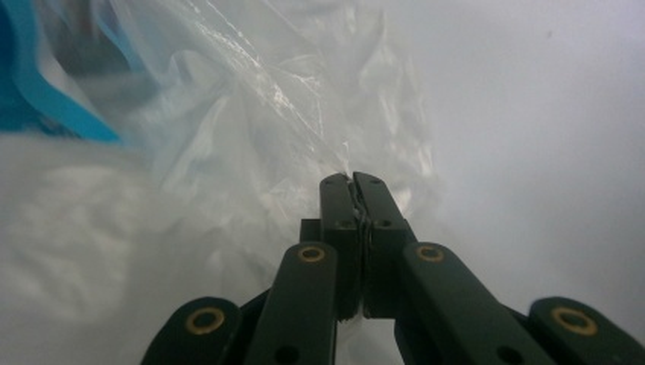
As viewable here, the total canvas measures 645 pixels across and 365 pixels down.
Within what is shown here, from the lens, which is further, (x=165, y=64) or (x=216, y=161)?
(x=165, y=64)

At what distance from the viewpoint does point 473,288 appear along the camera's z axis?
0.197 feet

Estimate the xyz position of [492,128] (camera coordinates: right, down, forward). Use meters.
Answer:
(0.074, -0.023, 0.144)

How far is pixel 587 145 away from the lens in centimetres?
14.1

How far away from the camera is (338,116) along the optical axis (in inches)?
5.36

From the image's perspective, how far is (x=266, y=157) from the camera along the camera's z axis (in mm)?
126

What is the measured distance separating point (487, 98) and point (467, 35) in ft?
0.14

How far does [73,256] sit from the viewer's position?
96 mm

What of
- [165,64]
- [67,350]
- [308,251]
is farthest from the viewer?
[165,64]

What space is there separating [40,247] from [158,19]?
120 millimetres

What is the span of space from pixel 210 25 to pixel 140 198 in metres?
0.10

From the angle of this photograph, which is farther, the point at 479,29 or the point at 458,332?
the point at 479,29

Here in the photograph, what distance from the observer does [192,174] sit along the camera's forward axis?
4.93 inches

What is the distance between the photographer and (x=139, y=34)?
0.16m

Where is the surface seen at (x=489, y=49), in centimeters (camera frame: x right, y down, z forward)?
(8.6, -6.8, 16.8)

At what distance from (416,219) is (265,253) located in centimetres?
4.9

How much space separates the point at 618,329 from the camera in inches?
2.08

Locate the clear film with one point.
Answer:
(305,143)
